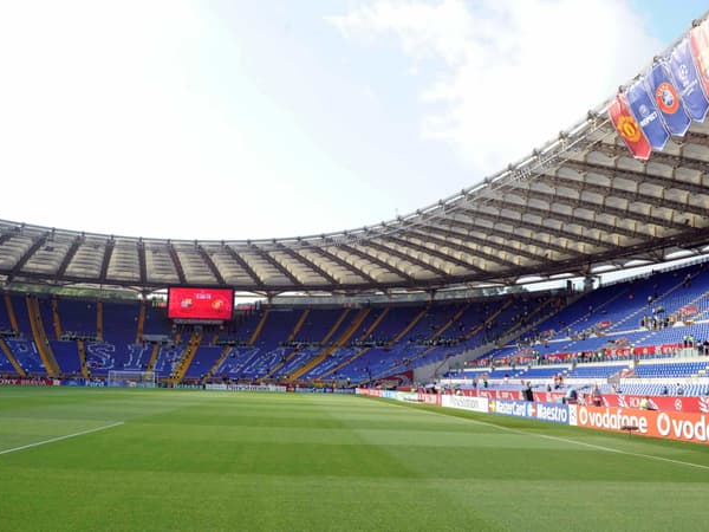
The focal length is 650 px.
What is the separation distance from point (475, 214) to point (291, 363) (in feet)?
114

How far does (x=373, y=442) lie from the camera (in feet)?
53.6

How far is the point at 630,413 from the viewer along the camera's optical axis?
23.7 metres

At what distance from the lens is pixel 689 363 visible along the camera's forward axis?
35.5 m

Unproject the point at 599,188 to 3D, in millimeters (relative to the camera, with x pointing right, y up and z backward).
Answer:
(14269, 4511, -38304)

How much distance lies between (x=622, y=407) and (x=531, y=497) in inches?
732

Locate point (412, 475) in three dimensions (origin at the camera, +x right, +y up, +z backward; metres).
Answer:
(0.97, -3.49, -10.82)

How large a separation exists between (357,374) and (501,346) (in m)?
15.6

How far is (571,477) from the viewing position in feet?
37.8

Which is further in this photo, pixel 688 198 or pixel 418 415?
pixel 688 198

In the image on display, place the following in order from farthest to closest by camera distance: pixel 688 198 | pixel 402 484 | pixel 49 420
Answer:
pixel 688 198, pixel 49 420, pixel 402 484

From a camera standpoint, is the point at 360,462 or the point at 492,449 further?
the point at 492,449

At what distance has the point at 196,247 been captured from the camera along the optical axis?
6535 centimetres

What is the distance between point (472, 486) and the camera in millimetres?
9967

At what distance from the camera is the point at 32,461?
10.3 metres

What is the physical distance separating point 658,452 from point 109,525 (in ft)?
48.4

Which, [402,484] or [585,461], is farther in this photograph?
[585,461]

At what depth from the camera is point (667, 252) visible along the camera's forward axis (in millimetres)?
52464

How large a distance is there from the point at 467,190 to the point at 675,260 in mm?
21526

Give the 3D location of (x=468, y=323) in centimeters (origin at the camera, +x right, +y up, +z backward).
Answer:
(1251, -631, -7179)

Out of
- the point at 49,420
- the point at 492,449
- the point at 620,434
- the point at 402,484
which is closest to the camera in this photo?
the point at 402,484

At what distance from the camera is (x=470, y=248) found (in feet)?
184

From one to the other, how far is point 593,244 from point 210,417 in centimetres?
3724
